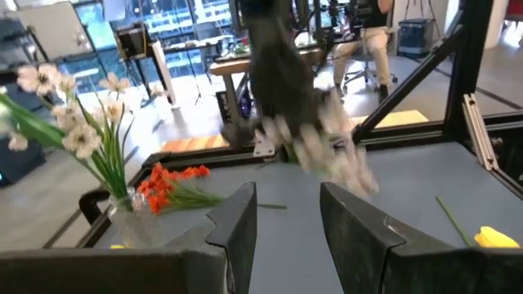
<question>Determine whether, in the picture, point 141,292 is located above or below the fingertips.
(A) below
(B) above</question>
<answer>(A) below</answer>
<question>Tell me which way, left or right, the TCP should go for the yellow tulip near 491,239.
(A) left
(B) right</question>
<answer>(B) right</answer>
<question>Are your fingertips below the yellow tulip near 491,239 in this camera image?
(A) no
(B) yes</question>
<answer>(A) no</answer>
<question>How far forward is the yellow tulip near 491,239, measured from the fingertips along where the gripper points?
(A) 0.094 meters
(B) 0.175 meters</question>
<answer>(B) 0.175 meters</answer>
